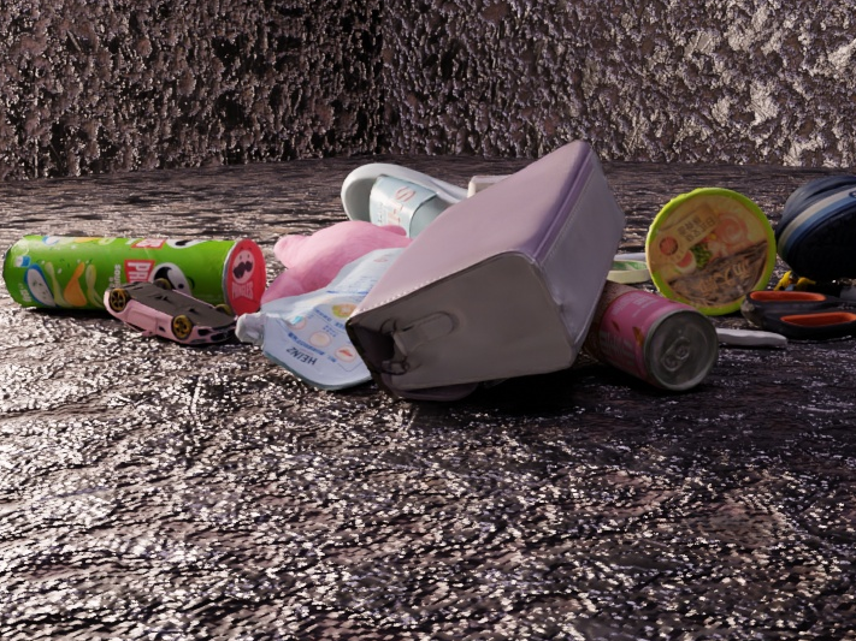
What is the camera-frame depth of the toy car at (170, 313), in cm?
90.7
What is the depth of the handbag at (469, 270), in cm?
76.2
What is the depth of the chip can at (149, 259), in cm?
100.0
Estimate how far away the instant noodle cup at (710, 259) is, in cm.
101.8
